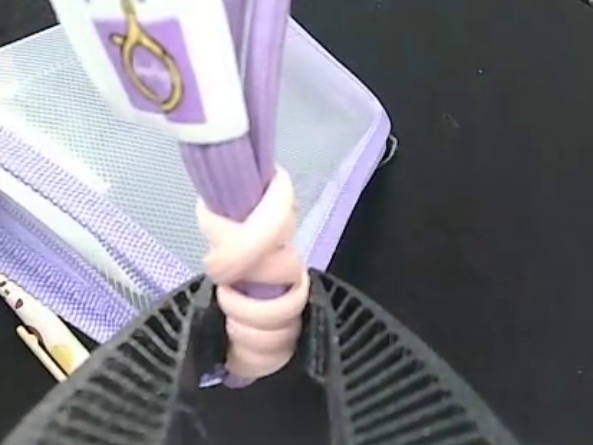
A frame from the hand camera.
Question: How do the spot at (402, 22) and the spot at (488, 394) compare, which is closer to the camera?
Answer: spot at (488, 394)

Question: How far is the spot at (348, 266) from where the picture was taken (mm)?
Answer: 303

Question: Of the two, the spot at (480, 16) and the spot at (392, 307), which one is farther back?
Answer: spot at (480, 16)

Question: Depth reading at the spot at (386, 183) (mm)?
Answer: 327

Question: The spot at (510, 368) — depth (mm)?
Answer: 303

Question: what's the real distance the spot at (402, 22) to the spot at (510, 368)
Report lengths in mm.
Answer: 200

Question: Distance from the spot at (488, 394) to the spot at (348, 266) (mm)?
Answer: 84

